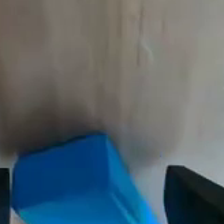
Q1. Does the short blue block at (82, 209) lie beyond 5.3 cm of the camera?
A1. Yes.

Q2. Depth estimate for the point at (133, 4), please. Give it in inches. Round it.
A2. Its depth is about 3 in.

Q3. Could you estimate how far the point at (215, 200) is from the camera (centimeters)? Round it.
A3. About 9 cm.

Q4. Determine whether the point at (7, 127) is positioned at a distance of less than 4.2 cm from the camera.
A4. No.

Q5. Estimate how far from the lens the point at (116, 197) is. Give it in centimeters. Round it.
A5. 10 cm or so.

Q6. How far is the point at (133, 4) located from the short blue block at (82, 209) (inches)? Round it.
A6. Roughly 2 in in a straight line.

